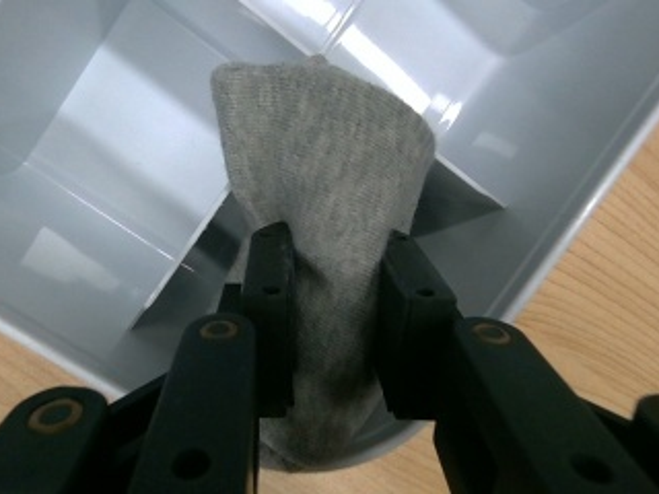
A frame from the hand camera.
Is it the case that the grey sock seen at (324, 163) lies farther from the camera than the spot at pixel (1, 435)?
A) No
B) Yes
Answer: B
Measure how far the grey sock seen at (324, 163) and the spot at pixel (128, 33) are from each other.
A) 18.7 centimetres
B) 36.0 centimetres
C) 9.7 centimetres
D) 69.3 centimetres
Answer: C
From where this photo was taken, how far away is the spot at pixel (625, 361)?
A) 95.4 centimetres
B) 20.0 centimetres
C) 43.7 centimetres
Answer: B
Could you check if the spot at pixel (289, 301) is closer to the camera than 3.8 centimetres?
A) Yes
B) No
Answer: B
